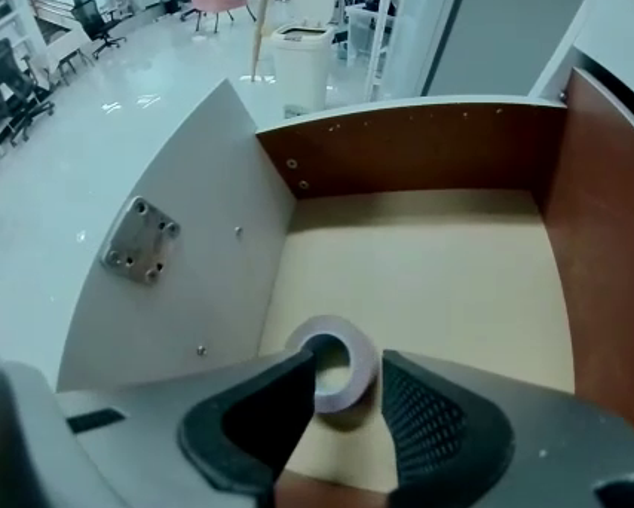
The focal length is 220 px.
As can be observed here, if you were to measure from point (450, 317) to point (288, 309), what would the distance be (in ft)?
0.47

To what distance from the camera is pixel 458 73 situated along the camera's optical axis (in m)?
0.29

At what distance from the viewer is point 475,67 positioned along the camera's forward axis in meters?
0.27

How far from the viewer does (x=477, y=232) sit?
17.1 cm

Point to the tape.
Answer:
(358, 388)

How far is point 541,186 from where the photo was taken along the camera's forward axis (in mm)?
143

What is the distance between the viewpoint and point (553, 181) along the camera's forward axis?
4.90 inches

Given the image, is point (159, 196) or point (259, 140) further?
point (259, 140)

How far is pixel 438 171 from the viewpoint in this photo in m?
0.18

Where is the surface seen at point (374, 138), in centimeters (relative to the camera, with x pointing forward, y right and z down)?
(17.3, 4.8, -9.9)

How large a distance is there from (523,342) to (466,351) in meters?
0.05

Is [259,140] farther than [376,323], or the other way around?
[259,140]

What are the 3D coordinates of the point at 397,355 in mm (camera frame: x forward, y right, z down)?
(96, 36, 48)

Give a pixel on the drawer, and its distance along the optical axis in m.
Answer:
[425, 271], 0.178 m

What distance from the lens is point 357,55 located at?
0.84 metres

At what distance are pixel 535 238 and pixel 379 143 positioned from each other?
168 mm

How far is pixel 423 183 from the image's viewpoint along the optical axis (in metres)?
0.20

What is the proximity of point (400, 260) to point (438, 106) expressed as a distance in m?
0.13

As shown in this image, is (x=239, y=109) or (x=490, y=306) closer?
(x=490, y=306)
